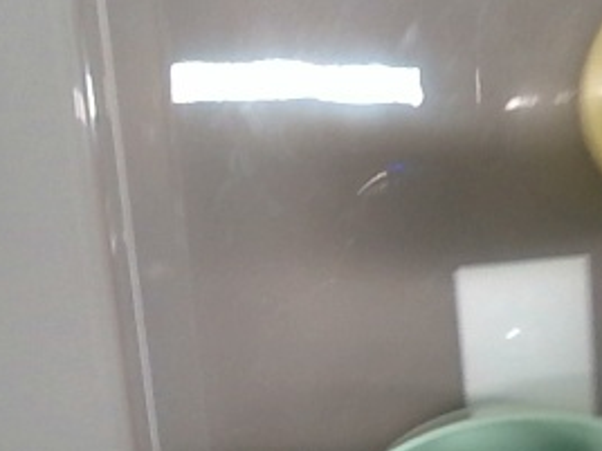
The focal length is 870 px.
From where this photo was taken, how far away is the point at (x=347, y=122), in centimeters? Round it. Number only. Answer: 23
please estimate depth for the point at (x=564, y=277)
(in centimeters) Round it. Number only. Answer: 23
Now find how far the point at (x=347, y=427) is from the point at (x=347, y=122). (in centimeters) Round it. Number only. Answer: 8
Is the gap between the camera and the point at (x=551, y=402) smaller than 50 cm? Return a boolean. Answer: True
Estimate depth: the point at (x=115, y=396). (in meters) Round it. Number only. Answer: 0.24
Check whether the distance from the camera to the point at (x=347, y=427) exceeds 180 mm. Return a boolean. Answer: True
